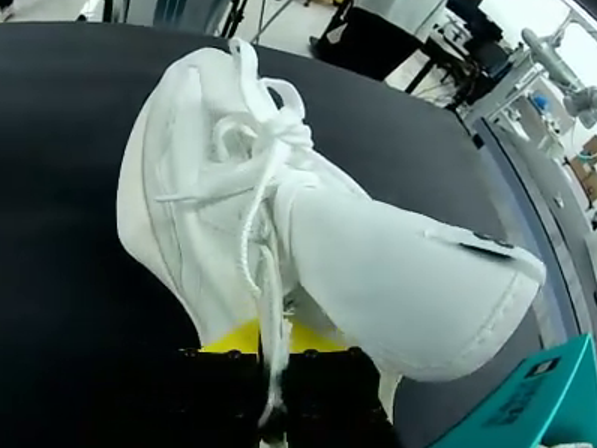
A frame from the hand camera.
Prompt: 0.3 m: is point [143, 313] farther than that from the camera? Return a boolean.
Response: false

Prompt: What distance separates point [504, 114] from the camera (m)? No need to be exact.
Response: 2.04 m

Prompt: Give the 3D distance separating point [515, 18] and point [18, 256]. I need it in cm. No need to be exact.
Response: 560 cm

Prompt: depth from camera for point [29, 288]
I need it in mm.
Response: 182 mm

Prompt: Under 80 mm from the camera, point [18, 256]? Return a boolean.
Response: false

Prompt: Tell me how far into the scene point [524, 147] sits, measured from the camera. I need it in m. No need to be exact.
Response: 1.23 m

